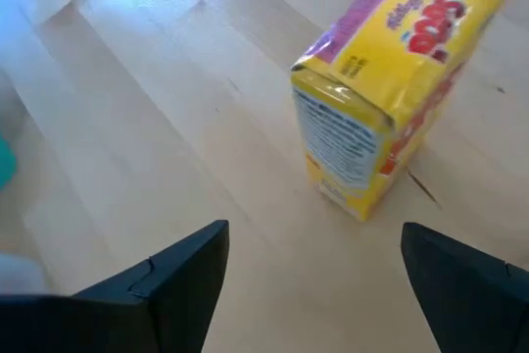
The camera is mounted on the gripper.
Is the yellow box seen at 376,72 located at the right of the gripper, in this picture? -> yes
